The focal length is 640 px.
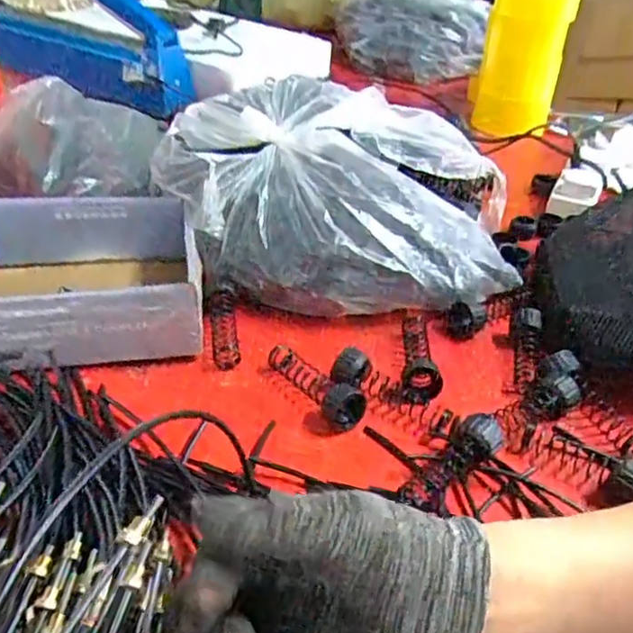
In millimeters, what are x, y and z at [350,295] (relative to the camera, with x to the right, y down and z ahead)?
(30, -17, 563)

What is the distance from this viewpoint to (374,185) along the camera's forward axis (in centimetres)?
58.2

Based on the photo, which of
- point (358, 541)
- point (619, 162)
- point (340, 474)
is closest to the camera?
point (358, 541)

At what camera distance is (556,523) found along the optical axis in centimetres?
27.8

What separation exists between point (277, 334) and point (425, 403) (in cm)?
15.0

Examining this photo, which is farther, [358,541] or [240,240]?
[240,240]

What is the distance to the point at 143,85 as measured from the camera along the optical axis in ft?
3.306

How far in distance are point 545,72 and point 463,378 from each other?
762 mm

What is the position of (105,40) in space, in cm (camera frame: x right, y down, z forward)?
(-31.3, -41.0, 101.8)

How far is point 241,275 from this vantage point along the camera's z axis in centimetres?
57.7

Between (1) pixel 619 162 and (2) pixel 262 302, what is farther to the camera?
(1) pixel 619 162

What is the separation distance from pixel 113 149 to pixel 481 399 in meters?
0.468

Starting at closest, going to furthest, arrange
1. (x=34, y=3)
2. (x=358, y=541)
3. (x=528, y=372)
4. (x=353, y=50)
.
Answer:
(x=358, y=541) → (x=528, y=372) → (x=353, y=50) → (x=34, y=3)

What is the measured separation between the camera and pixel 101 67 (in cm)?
108.2

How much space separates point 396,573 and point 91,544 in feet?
0.594

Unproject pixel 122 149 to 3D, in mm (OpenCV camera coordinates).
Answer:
(-204, -175, 710)

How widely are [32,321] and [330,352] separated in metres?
0.244

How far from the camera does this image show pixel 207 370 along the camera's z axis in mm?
523

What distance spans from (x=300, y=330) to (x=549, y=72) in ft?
2.506

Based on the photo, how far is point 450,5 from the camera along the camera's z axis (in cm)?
120.0

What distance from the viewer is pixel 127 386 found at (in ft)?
1.639

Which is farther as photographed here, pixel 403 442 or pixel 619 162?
pixel 619 162

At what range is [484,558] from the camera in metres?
0.241
